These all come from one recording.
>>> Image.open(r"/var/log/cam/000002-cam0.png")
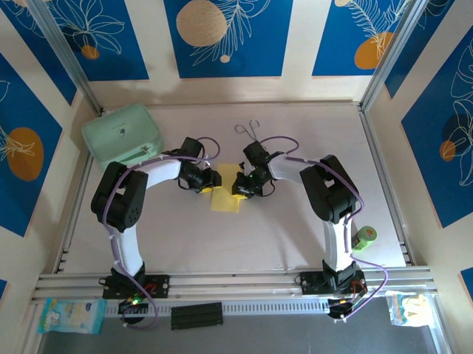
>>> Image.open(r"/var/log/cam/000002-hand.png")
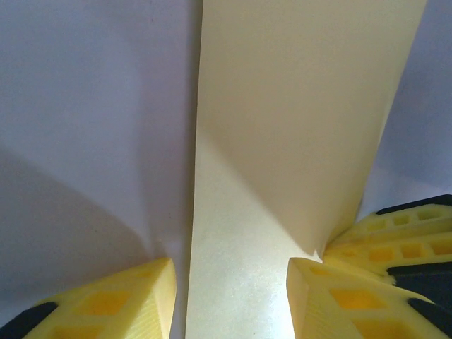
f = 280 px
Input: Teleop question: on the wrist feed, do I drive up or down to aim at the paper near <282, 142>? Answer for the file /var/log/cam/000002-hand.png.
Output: up
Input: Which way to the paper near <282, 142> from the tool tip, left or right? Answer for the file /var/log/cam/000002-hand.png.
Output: right
